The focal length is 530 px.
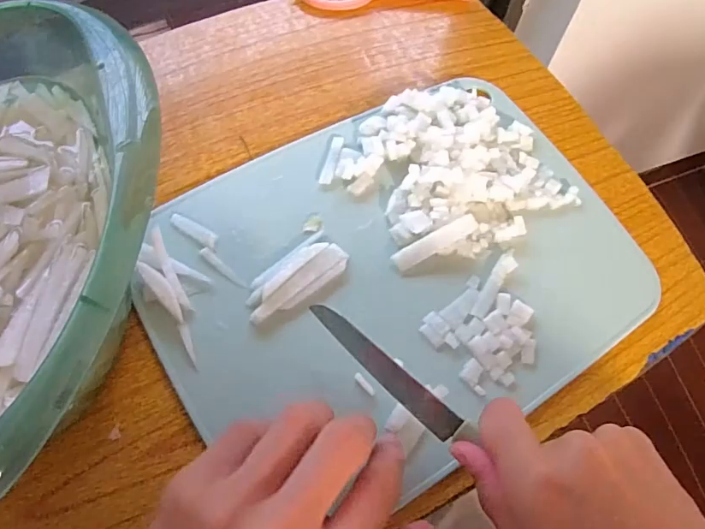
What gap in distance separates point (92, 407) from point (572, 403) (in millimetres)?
266

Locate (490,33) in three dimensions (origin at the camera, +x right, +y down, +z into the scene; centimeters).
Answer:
(11.4, -20.3, 41.6)

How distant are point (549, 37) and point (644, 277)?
43.7 cm

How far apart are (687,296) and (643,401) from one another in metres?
0.845

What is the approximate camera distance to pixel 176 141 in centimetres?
33.3

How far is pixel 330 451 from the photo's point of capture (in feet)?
0.600

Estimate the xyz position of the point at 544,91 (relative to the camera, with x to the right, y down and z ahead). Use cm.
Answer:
(14.8, -14.1, 38.4)

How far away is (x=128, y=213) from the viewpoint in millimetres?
185

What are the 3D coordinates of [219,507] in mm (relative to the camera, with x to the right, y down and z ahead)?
(-48, 83, 165)

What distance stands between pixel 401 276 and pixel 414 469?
0.107 meters

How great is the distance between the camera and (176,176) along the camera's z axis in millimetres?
321

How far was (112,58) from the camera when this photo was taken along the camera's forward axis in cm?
21.5

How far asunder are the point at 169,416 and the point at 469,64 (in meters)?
0.330

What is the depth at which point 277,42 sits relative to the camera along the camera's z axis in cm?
38.7

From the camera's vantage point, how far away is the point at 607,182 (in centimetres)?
34.6

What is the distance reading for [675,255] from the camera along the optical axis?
32.5cm

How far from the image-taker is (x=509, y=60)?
0.398 metres
